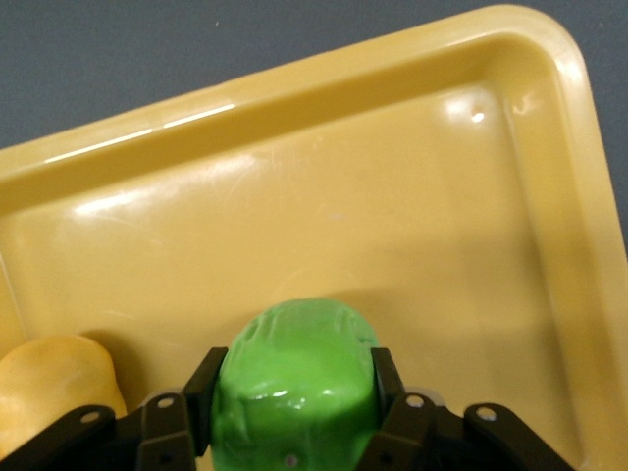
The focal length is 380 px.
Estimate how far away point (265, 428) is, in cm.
11.8
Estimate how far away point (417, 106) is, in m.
0.193
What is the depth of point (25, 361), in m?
0.161
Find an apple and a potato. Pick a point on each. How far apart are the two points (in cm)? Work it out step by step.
Apple: at (294, 388), depth ≈ 12.0 cm
Potato: at (55, 384), depth ≈ 15.9 cm
Difference in the image plane ≈ 10.5 cm
Depth difference = 15.9 - 12.0 = 3.9 cm
Distance = √(difference in the image plane² + depth difference²) = √(10.5² + 3.9²) = 11.2 cm
